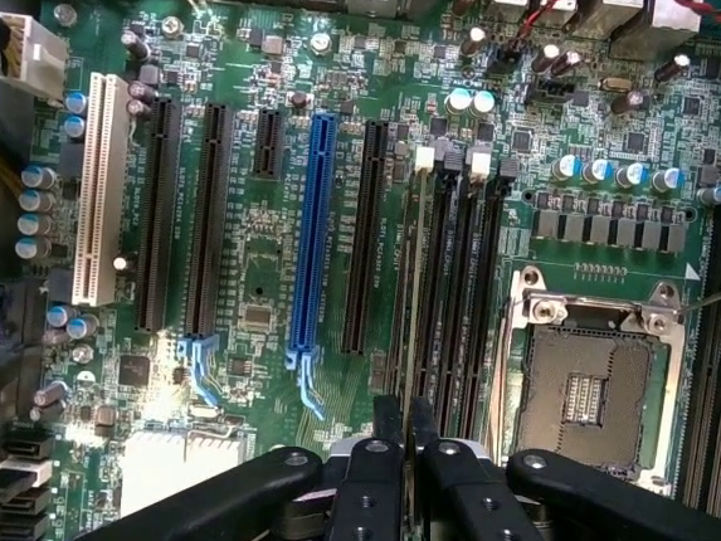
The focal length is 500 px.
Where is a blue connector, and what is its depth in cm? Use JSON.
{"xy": [302, 350], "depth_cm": 18.8}
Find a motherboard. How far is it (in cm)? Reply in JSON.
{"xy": [316, 214], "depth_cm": 18.6}
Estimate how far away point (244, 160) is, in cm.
19.3
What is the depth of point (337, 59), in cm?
19.2
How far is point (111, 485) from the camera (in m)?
0.20
